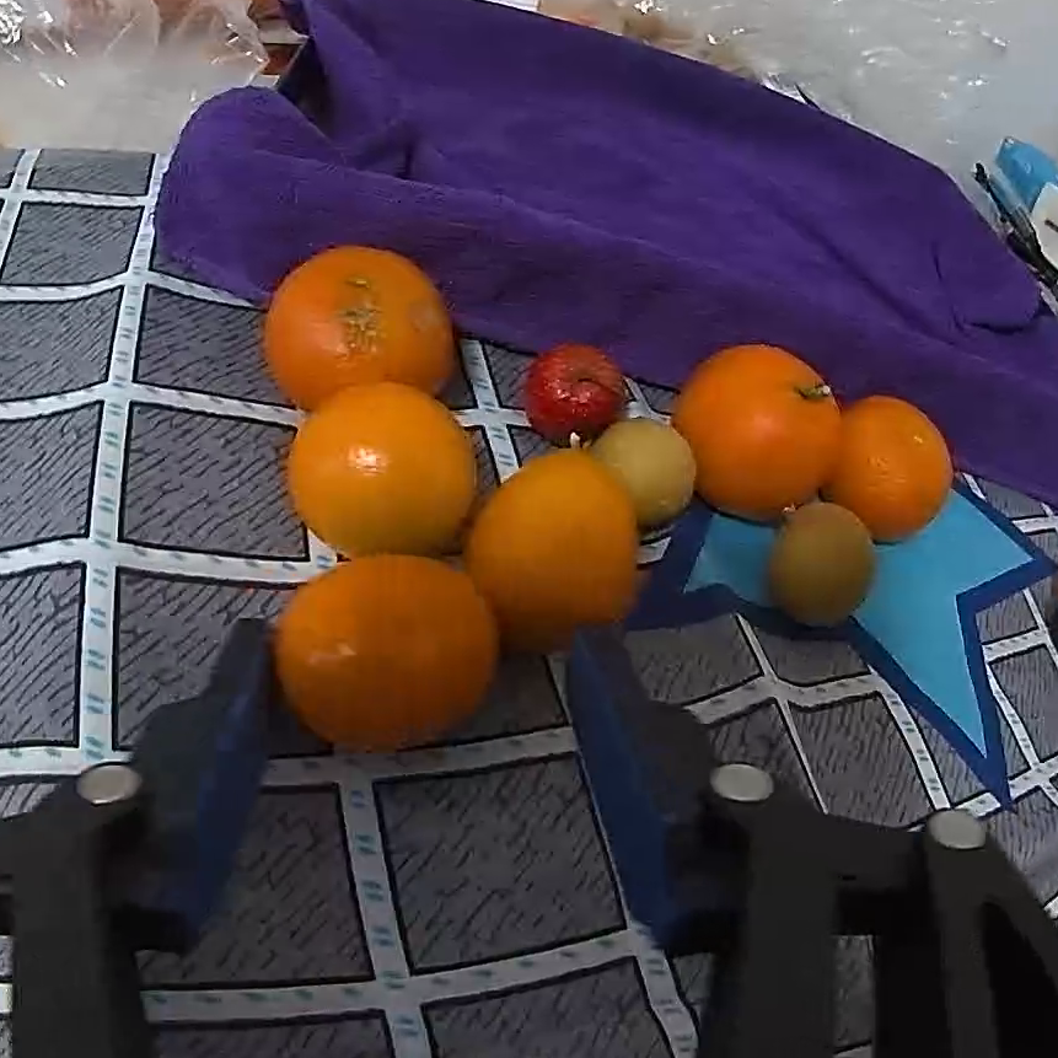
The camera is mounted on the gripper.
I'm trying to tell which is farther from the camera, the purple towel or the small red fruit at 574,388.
The purple towel
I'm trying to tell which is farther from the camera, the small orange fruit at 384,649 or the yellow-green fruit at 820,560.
The yellow-green fruit
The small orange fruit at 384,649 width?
33 mm
